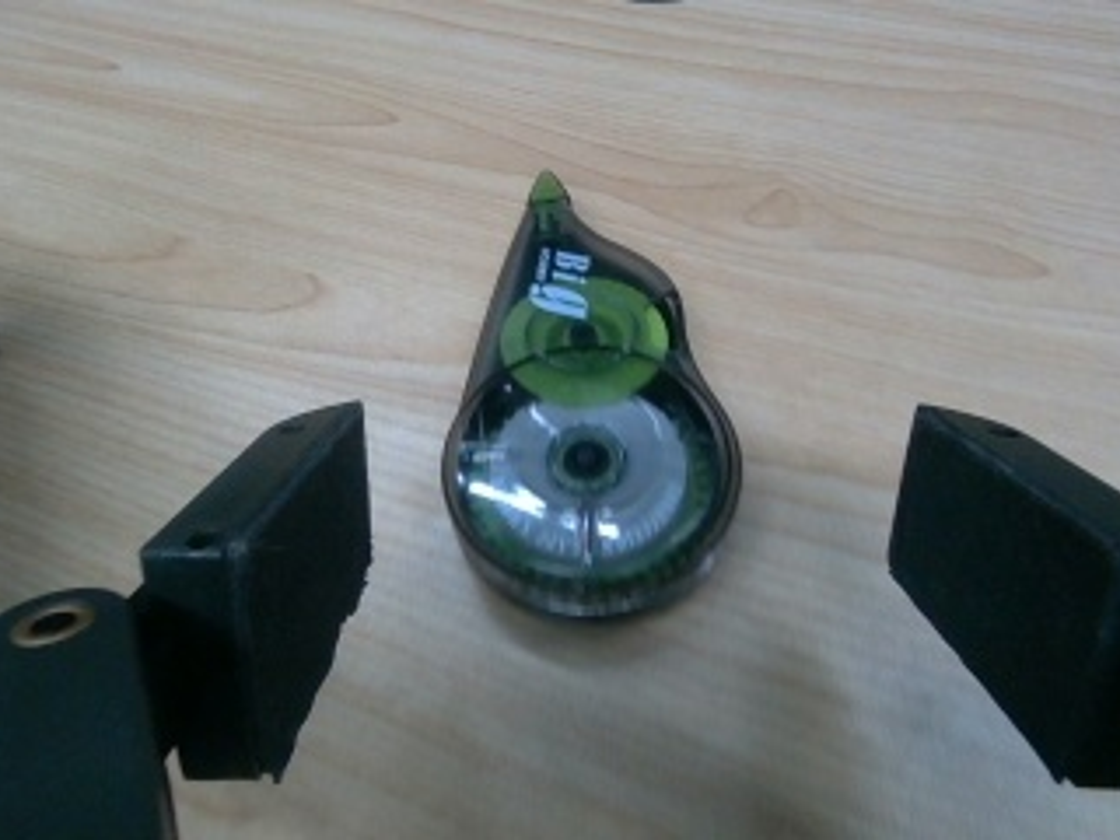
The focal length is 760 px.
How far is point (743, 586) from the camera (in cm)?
12.6
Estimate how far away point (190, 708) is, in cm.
6.9
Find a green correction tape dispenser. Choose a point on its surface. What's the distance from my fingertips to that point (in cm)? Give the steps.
Where the fingertips would meet: at (615, 463), depth ≈ 11.2 cm
Green correction tape dispenser: at (589, 449), depth ≈ 12.6 cm
Ahead = object depth - fingertip depth = 12.6 - 11.2 = 1.4 cm
Right of the fingertips ≈ -0.3 cm
Down from the fingertips ≈ -0.2 cm
Total distance = sqrt(ahead^2 + right^2 + down^2) = sqrt(1.4^2 + (-0.3)^2 + (-0.2)^2) = 1.4 cm
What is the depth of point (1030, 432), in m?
0.139
